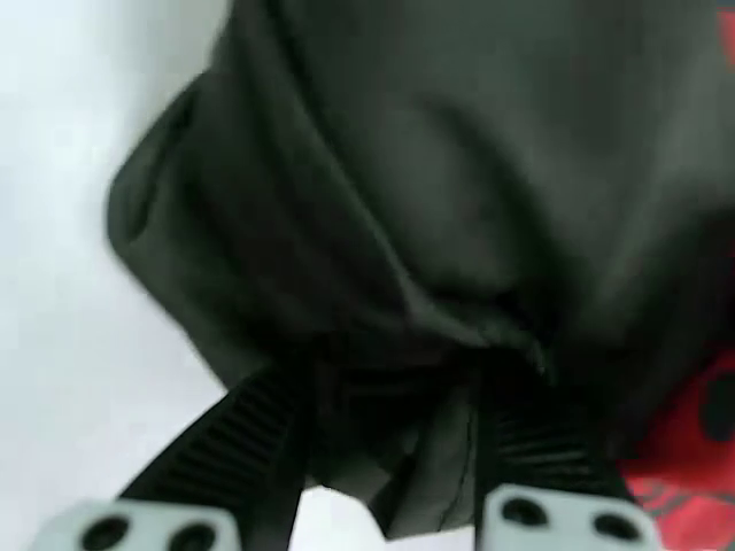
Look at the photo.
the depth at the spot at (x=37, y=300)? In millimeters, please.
Around 188 mm.
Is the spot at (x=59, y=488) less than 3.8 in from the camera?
no
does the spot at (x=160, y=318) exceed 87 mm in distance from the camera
yes
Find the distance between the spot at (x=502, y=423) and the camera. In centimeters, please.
I'd say 9.7 cm.
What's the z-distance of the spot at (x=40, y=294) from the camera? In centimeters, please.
Roughly 18.8 cm from the viewpoint.
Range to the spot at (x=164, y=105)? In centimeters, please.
That's 17.2 cm.
